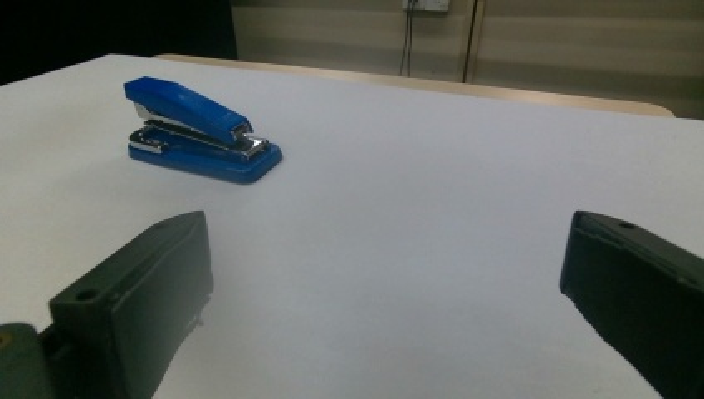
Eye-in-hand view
Question: Do you know how wide the blue stapler is?
a. 0.03 meters
b. 0.06 meters
c. 0.10 meters
d. 0.02 meters
Answer: b.

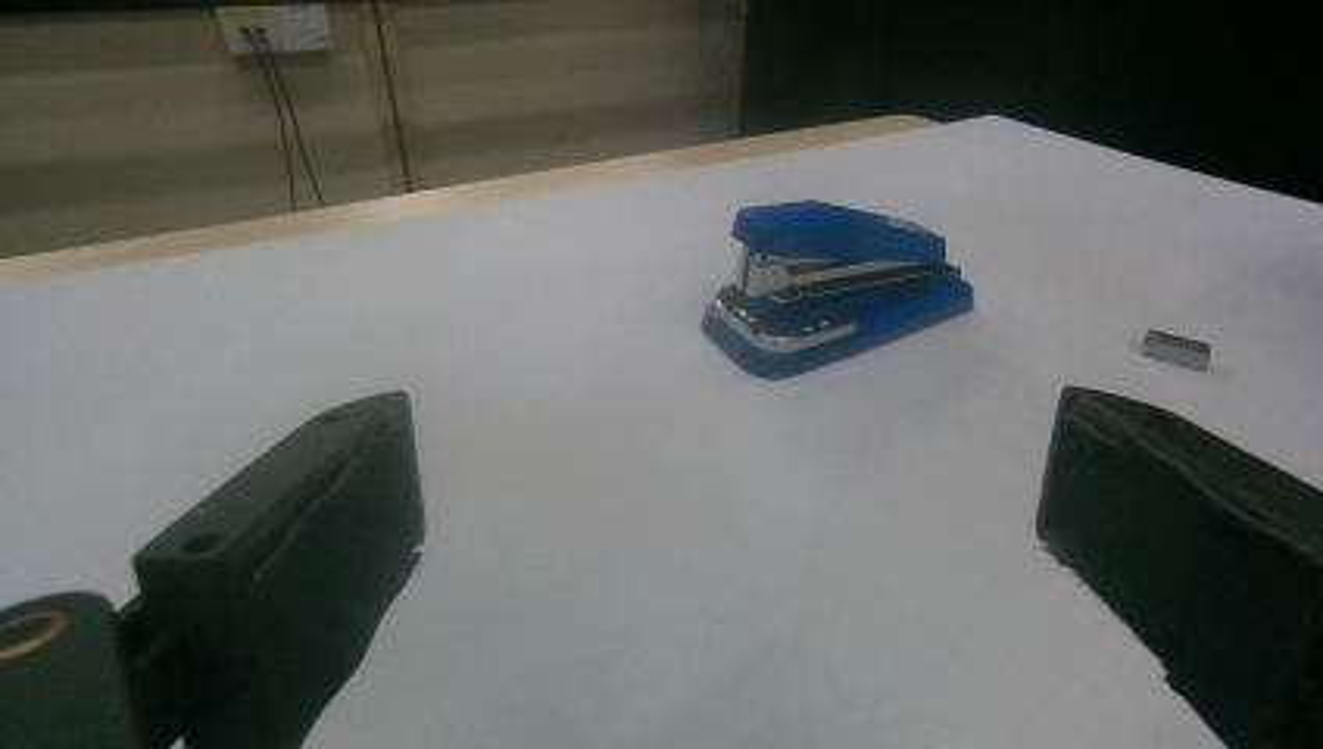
Question: Do you know how wide the blue lid @ 787,229 is in metres? Round it.
Answer: 0.02 meters

